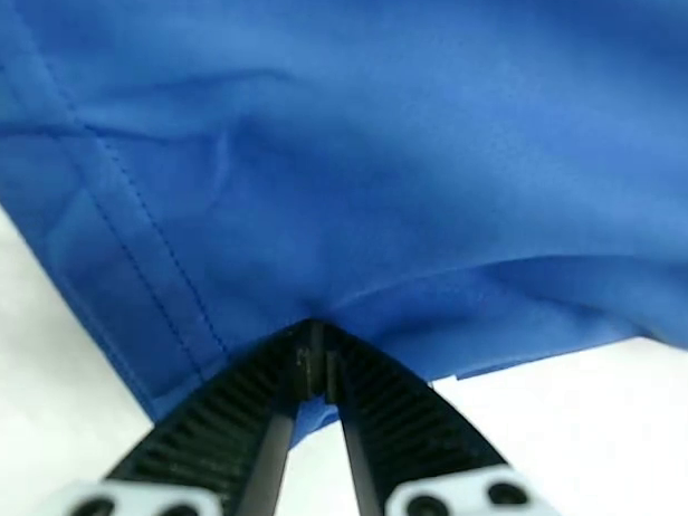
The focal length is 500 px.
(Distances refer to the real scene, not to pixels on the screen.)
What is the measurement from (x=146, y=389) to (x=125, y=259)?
0.034 m

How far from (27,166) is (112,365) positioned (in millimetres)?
49

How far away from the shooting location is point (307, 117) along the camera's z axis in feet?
0.329

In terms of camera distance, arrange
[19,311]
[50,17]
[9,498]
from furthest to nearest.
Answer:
[9,498] > [19,311] > [50,17]

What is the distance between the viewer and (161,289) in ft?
0.372

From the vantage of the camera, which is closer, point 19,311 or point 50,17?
point 50,17

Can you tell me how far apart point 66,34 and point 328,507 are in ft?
0.433

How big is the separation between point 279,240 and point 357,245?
0.058 ft

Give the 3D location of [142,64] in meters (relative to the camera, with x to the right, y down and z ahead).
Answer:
(-0.038, -0.036, 0.095)

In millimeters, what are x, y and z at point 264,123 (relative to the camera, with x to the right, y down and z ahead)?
(-16, -27, 101)

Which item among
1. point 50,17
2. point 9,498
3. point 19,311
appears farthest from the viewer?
point 9,498

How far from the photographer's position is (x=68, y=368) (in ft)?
0.398

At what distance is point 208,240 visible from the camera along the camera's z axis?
0.111m

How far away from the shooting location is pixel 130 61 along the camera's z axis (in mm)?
95

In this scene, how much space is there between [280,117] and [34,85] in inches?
1.82

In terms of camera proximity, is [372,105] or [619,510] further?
[619,510]

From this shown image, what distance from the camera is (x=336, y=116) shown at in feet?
0.328

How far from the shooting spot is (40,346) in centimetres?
11.9

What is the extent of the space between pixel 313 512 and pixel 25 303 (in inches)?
3.69

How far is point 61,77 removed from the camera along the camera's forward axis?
96mm

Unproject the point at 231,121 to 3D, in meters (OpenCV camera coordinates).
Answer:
(-0.022, -0.027, 0.101)

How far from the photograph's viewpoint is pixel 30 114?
97mm

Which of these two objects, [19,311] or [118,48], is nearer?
[118,48]
